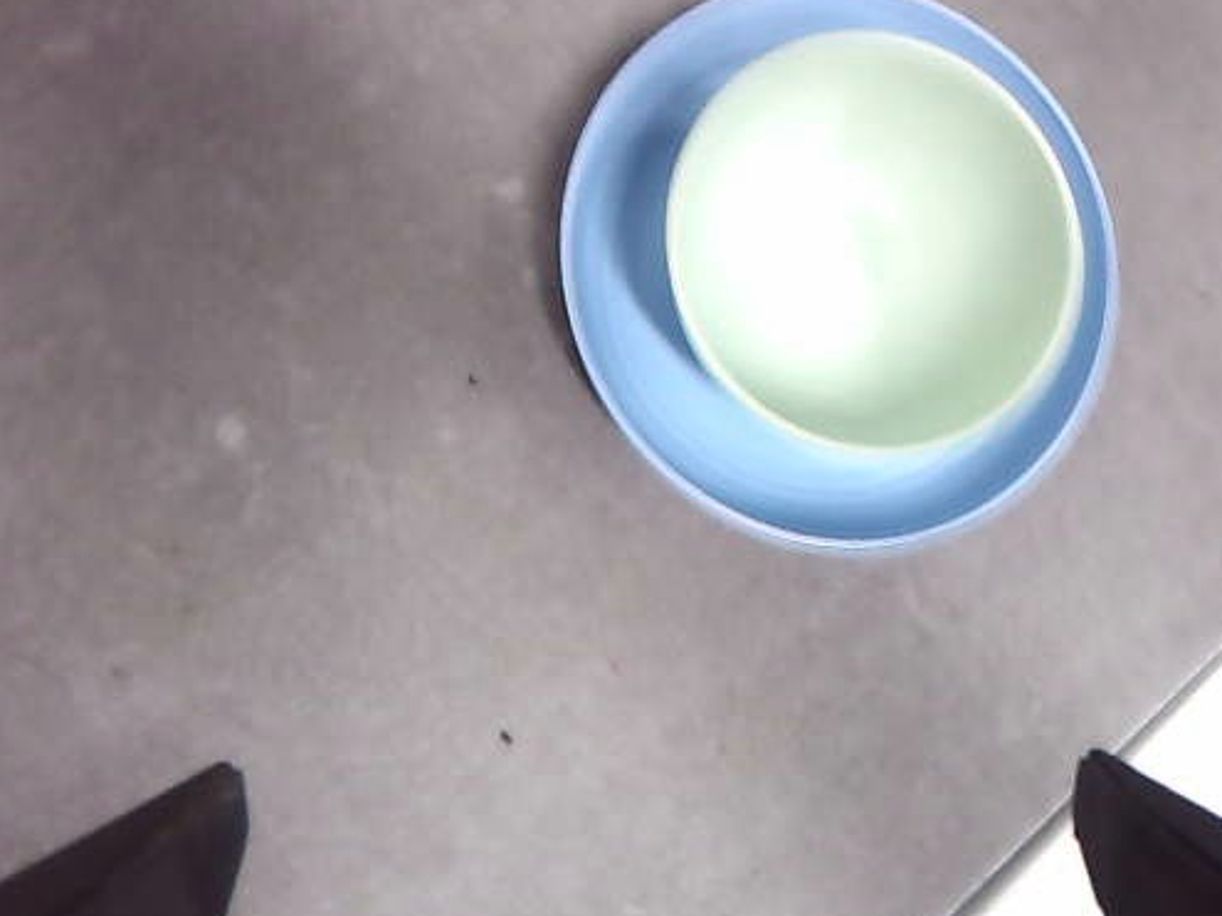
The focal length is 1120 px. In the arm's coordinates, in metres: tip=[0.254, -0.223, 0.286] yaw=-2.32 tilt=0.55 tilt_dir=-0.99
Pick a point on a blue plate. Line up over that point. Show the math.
Blue plate: at (786, 487)
Where the gripper would land: (556, 736)
Gap right in the image ≈ 0.080 m
Gap up in the image ≈ 0.087 m
Image right, in the arm's axes = (cos(yaw), sin(yaw)) = (cos(-2.32), sin(-2.32)) = (-0.681, -0.732)
Image up, in the arm's axes = (-sin(yaw), cos(yaw)) = (0.732, -0.681)
Move = gap right × image right + gap up × image up = 0.080 × (-0.681, -0.732) + 0.087 × (0.732, -0.681) = (0.009, -0.118) m
Target = tip + move = (0.254, -0.223) + (0.009, -0.118) = (0.263, -0.341) m
Distance to move = √(0.009² + (-0.118)²) = 0.118 m
Lined up before the move (within 0.02 m)? 0.118 ≥ 0.02, so no
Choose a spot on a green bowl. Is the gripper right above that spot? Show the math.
Green bowl: at (875, 235)
Where the gripper would land: (556, 736)
Gap right in the image ≈ 0.113 m
Gap up in the image ≈ 0.180 m
Image right, in the arm's axes = (cos(yaw), sin(yaw)) = (cos(-2.32), sin(-2.32)) = (-0.681, -0.732)
Image up, in the arm's axes = (-sin(yaw), cos(yaw)) = (0.732, -0.681)
Move = gap right × image right + gap up × image up = 0.113 × (-0.681, -0.732) + 0.180 × (0.732, -0.681) = (0.055, -0.205) m
Target = tip + move = (0.254, -0.223) + (0.055, -0.205) = (0.309, -0.428) m
Distance to move = √(0.055² + (-0.205)²) = 0.212 m
Lined up (within 0.02 m)? 0.212 ≥ 0.02, so no
